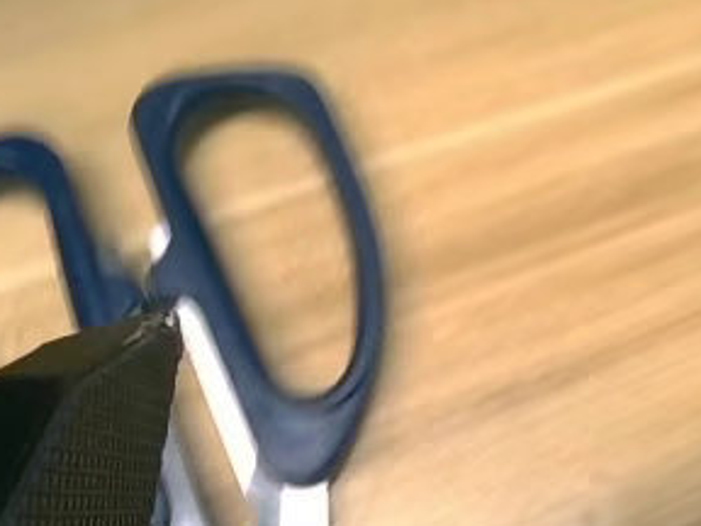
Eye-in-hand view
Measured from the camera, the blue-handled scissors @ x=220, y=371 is 16.7 cm away.
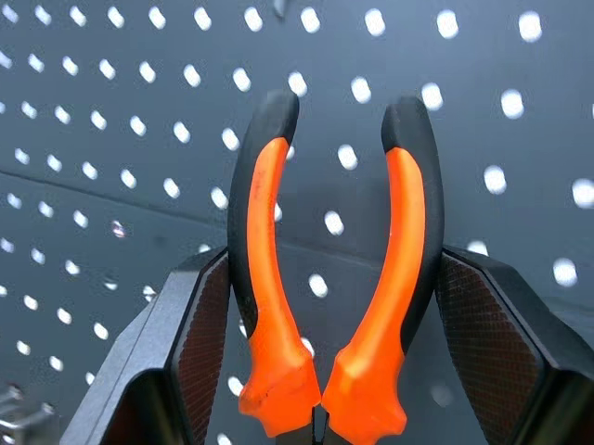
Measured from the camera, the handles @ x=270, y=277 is 8.4 cm away.
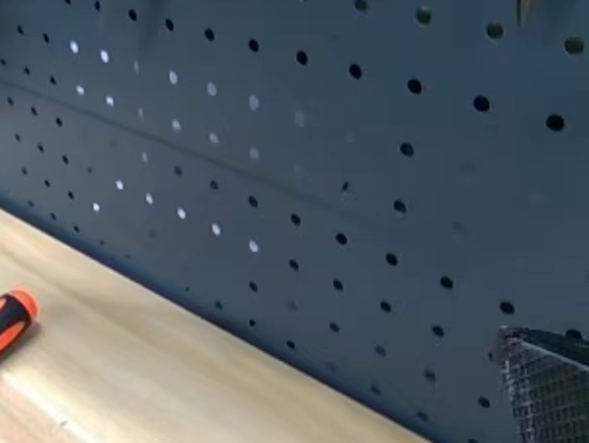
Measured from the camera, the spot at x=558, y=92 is 27.7 cm away.
